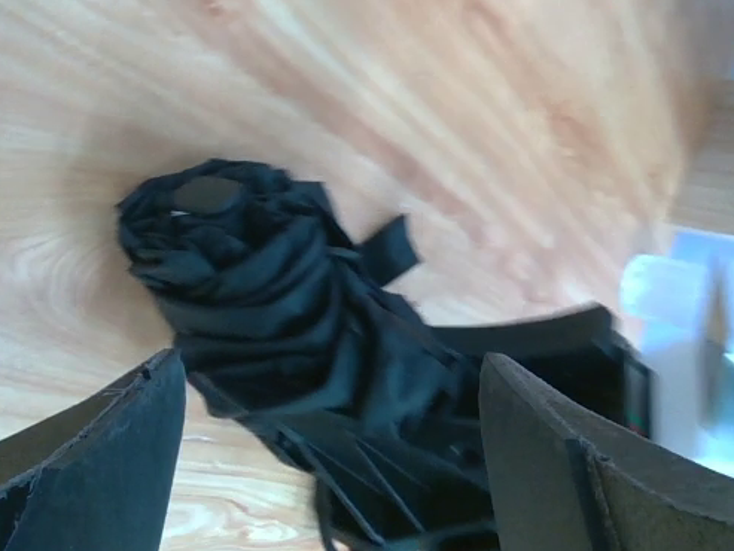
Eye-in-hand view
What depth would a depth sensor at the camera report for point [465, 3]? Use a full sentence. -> From where the picture was taken, point [465, 3] is about 33.4 cm away.
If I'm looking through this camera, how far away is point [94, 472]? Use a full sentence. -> The depth of point [94, 472] is 8.9 cm.
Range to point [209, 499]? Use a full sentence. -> Point [209, 499] has a depth from the camera of 27.1 cm.
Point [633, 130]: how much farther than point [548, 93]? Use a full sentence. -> From the viewpoint, point [633, 130] is farther than point [548, 93] by approximately 14.6 cm.
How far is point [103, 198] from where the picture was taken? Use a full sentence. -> In camera coordinates, point [103, 198] has a depth of 20.3 cm.
